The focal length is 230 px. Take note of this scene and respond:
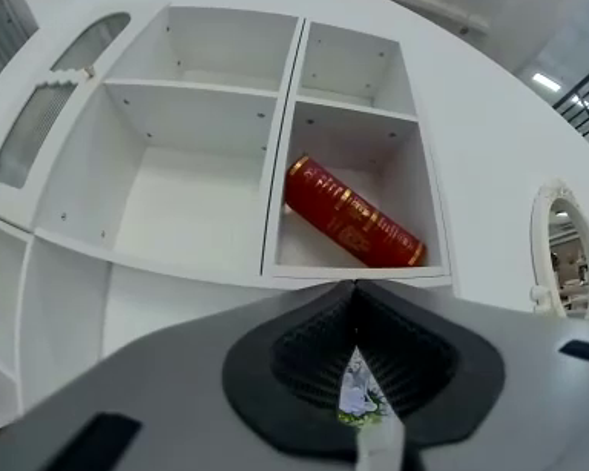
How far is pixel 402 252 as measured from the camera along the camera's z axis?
36.0 cm

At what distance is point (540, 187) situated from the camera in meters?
0.667

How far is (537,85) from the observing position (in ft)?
7.596

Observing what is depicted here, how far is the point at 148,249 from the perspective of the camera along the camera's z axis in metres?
0.547

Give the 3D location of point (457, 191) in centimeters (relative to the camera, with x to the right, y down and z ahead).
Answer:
(53.7, -12.4, 63.6)

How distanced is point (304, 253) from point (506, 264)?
0.673 m

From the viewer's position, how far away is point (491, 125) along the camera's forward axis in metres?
0.728

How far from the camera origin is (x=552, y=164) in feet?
2.391

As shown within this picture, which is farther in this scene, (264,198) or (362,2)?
(362,2)

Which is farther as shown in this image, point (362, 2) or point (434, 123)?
point (362, 2)

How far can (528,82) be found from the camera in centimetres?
240.0

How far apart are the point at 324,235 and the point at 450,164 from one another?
20.57 inches

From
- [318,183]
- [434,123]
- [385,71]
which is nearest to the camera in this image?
[318,183]

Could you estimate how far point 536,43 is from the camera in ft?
5.874

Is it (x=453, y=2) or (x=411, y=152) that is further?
(x=453, y=2)

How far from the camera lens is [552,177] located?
708mm

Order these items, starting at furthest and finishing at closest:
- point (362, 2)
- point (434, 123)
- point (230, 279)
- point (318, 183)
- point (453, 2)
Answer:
point (453, 2) > point (362, 2) > point (434, 123) > point (318, 183) > point (230, 279)

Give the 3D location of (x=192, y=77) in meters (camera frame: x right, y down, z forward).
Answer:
(-0.363, -0.488, 0.636)

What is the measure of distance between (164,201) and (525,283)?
114.1 cm

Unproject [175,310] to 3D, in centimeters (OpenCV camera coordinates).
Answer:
(-26.8, 17.7, 53.0)

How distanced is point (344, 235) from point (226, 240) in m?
0.279

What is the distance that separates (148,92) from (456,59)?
4.774 feet

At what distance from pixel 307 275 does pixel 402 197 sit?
291 mm
